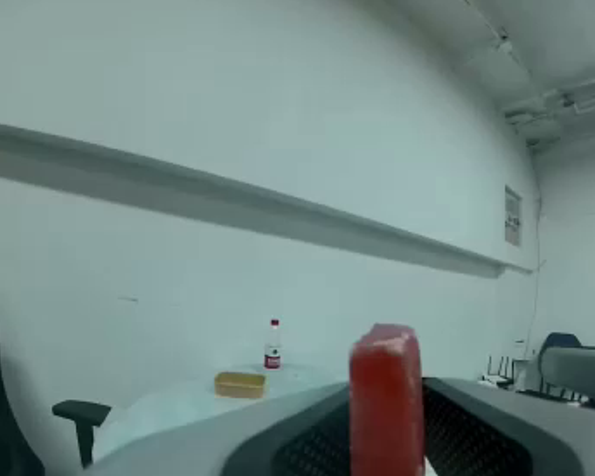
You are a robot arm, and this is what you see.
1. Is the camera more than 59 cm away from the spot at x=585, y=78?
yes
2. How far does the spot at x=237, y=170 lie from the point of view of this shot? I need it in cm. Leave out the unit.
99.0
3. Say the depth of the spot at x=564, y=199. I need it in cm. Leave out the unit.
169.2
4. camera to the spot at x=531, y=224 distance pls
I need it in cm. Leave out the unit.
189.4
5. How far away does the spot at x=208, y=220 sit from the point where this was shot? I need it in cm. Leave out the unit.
108.9
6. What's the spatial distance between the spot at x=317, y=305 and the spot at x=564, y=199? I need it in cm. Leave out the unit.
264.5
